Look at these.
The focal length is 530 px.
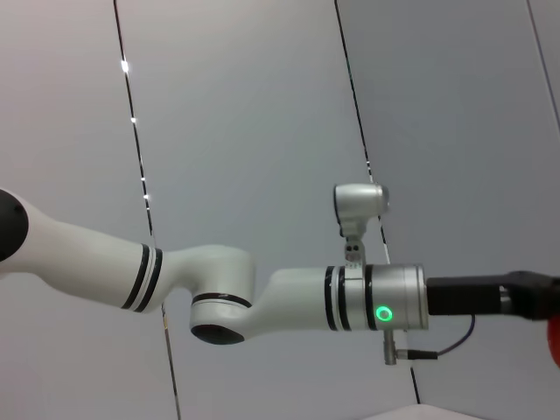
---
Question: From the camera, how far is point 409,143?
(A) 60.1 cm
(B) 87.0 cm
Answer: (B)

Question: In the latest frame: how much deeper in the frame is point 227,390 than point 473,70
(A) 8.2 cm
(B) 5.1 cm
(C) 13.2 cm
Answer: (C)

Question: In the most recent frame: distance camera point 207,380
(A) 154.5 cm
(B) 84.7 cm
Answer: (B)

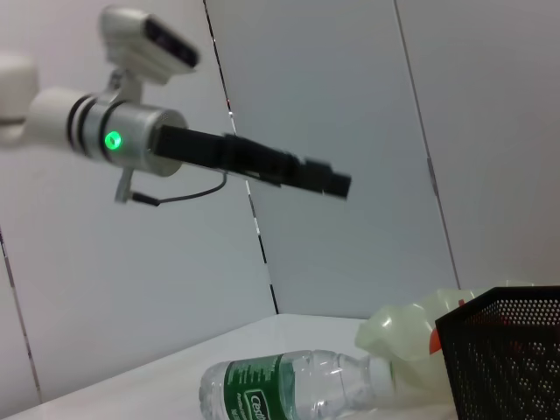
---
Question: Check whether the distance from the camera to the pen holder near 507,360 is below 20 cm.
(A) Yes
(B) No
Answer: (B)

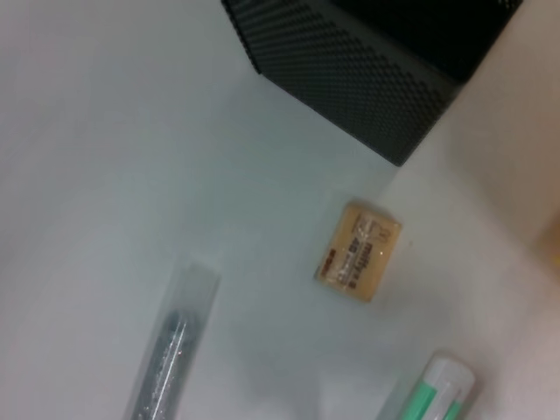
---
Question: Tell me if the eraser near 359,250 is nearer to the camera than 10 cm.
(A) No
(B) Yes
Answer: (A)

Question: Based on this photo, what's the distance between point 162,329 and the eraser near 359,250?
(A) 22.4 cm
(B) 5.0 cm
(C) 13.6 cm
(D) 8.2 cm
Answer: (D)

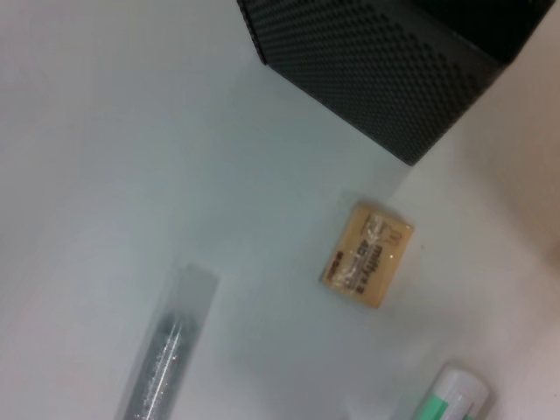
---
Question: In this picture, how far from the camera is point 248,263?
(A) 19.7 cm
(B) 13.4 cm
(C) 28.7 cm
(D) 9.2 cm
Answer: (A)

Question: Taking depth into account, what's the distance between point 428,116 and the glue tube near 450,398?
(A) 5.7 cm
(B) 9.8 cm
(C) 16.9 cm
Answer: (B)

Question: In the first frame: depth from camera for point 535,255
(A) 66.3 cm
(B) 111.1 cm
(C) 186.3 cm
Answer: (A)

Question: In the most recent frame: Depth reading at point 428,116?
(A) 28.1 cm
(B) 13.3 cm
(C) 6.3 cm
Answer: (B)

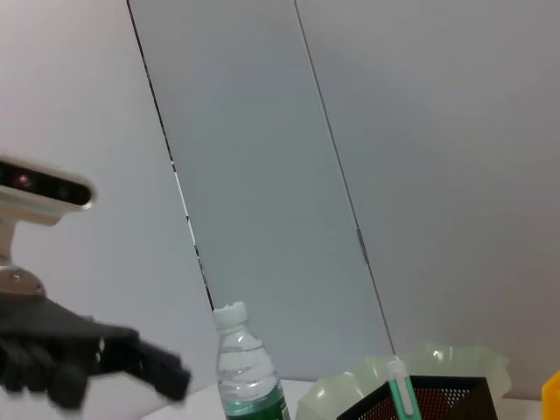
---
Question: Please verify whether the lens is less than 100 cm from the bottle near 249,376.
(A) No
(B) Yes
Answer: (B)

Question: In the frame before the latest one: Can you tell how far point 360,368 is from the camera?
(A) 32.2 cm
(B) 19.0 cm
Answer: (B)

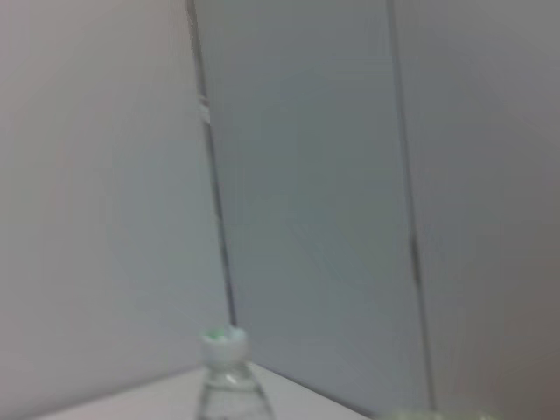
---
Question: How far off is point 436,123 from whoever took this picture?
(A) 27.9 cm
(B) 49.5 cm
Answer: (B)

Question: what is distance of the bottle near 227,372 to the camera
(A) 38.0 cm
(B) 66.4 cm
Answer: (A)

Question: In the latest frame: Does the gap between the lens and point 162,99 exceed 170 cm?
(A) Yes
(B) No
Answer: (B)

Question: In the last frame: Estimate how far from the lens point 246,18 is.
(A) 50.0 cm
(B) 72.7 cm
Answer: (B)

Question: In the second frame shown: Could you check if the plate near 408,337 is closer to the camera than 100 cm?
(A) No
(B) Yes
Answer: (B)

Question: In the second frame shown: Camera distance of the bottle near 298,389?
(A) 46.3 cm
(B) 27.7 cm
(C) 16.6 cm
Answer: (A)

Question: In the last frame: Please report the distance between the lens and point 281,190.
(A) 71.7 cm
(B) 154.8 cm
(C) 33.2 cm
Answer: (A)

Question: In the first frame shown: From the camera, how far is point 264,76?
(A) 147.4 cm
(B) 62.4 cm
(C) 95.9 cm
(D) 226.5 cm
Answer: (C)

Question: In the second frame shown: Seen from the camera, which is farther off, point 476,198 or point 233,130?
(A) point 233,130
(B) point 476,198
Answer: (A)

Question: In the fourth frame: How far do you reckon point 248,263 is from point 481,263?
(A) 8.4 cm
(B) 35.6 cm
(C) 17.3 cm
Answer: (A)

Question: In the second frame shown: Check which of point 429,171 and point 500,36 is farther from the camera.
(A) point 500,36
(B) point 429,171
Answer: (B)

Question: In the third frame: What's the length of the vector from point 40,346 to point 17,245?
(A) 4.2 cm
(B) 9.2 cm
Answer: (A)

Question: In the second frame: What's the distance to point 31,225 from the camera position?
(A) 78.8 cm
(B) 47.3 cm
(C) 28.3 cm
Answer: (A)

